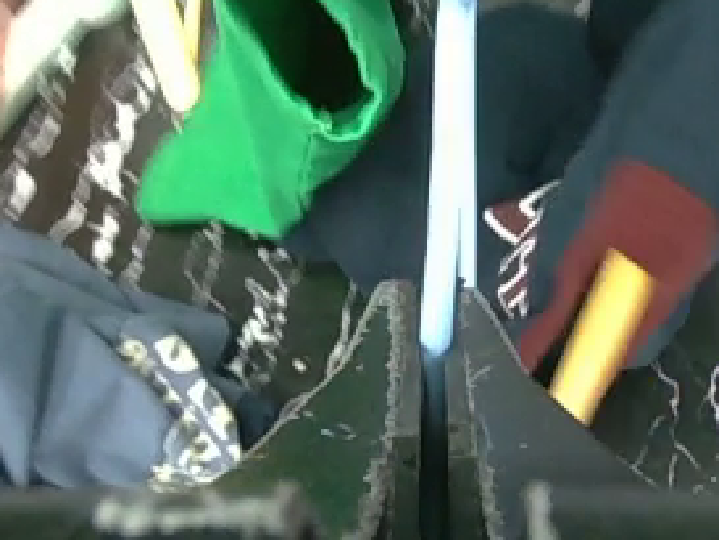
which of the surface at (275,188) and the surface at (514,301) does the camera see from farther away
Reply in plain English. That would be the surface at (275,188).
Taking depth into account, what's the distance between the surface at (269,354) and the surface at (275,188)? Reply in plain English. About 11.6 centimetres, straight-line.
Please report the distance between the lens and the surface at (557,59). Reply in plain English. Estimated at 56.7 centimetres.
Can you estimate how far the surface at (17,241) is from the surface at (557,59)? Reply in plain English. ~34.8 centimetres
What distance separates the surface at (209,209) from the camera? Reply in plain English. About 64.0 centimetres.
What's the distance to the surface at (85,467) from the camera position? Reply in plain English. 53.2 centimetres from the camera.
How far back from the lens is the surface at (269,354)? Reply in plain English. 61.9 centimetres, roughly.
